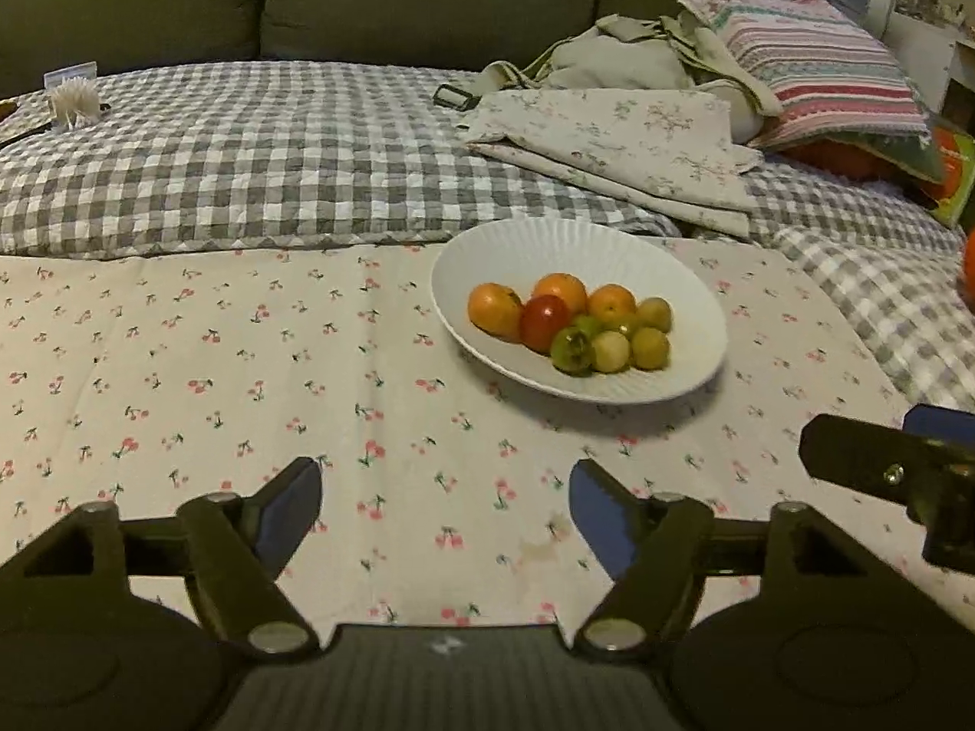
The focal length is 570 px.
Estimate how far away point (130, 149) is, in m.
0.483
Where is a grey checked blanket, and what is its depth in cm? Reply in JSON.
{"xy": [224, 165], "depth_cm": 48.4}
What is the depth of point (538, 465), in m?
0.323
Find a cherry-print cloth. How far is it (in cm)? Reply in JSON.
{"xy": [186, 372], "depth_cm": 36.1}
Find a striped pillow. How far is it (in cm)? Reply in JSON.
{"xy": [815, 65], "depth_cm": 58.9}
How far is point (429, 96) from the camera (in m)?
0.743
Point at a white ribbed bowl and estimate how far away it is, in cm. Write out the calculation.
Location: (684, 288)
Edges: (433, 269), (725, 353)
Size in the image = sqrt((725 - 433)**2 + (353 - 269)**2) = 304 px
Actual size ~ 21.3 cm
Depth = focal length * actual size / size in the image = 570 * 21.3 / 304 = 39.9 cm
